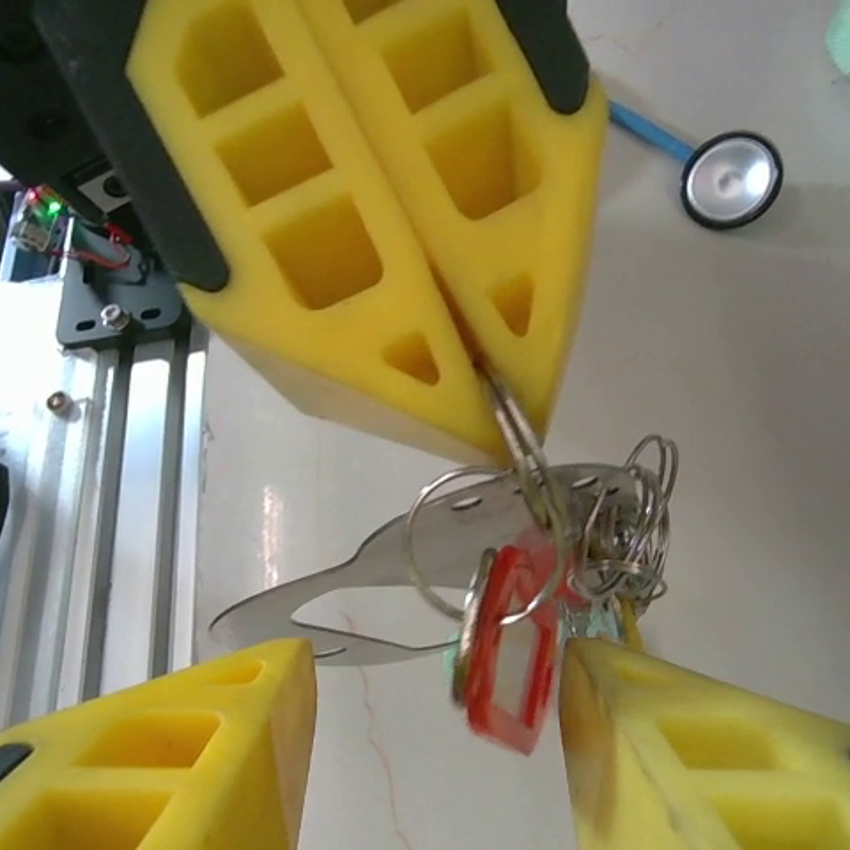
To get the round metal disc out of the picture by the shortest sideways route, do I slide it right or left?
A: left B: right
B
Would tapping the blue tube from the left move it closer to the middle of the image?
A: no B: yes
A
